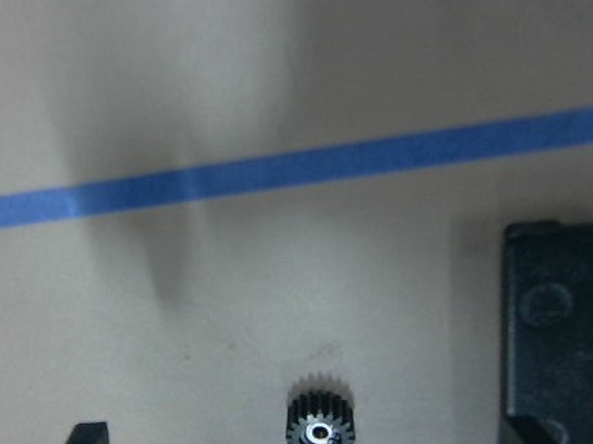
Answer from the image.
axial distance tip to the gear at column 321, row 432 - 4 centimetres
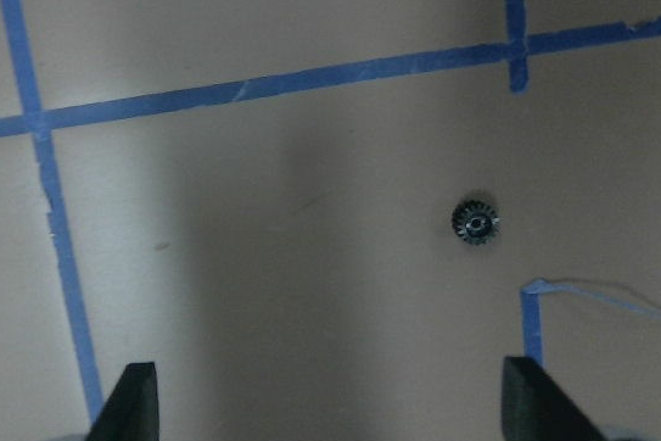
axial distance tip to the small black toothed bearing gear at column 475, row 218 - 14 centimetres
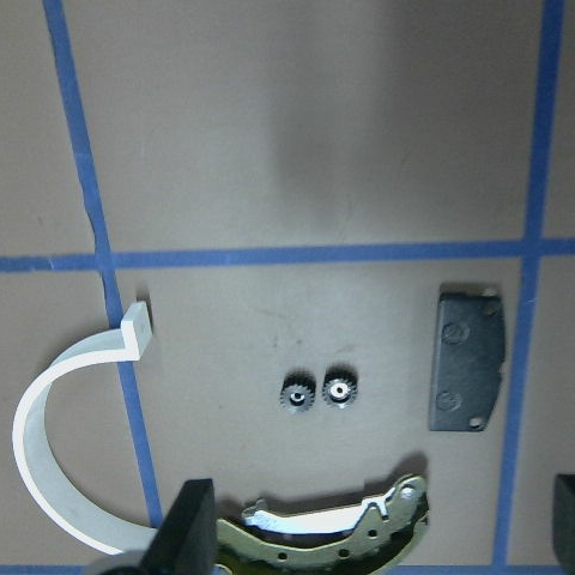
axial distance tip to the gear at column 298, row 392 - 17 centimetres
